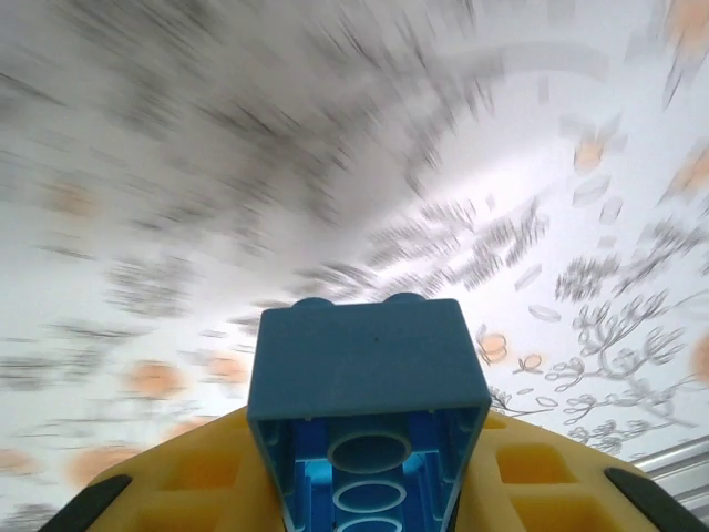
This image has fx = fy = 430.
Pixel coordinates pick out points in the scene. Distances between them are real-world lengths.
1. how far is it pixel column 242, row 426 to pixel column 167, row 112
~8.3 centimeters
2. What is the direct line distance between pixel column 75, row 275 and pixel column 392, row 63?
~11.4 centimeters
3. Depth reading at pixel column 346, row 203?
~13.0 centimeters
4. please estimate depth for pixel column 396, row 126
~12.0 centimeters
5. need distance pixel column 396, row 126 to pixel column 414, row 354
~7.9 centimeters
